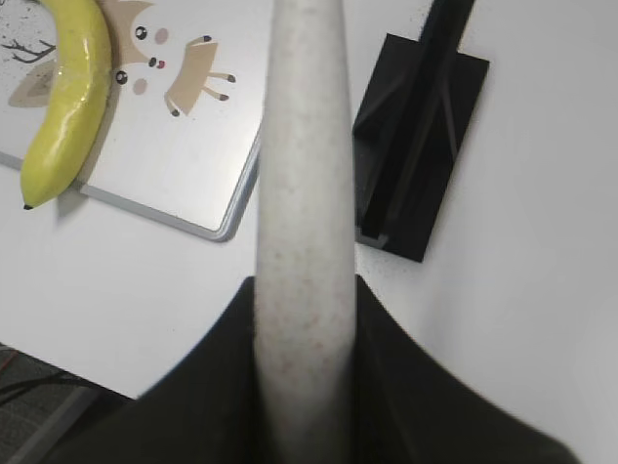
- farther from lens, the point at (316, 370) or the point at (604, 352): The point at (604, 352)
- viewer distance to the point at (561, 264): 32.7 cm
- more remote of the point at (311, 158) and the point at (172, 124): The point at (172, 124)
